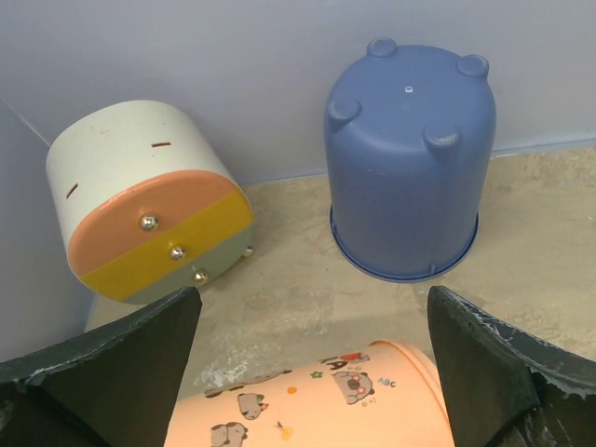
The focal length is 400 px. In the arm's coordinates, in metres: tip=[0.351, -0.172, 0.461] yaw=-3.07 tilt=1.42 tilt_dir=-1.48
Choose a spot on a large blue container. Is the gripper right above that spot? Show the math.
Large blue container: pixel (410, 114)
Going straight down, the gripper lands at: (367, 430)
Offset right in the picture ≈ 0.069 m
Offset up in the picture ≈ 0.275 m
Picture right, in the arm's axes = (cos(yaw), sin(yaw)) = (cos(-3.07), sin(-3.07)) = (-0.997, -0.072)
Picture up, in the arm's axes = (-sin(yaw), cos(yaw)) = (0.072, -0.997)
Move = offset right × picture right + offset up × picture up = 0.069 × (-0.997, -0.072) + 0.275 × (0.072, -0.997) = (-0.049, -0.279) m
Goal = tip + move = (0.351, -0.172) + (-0.049, -0.279) = (0.302, -0.451) m
Distance to move = √((-0.049)² + (-0.279)²) = 0.283 m
Lined up (within 0.02 m)? 0.283 ≥ 0.02, so no
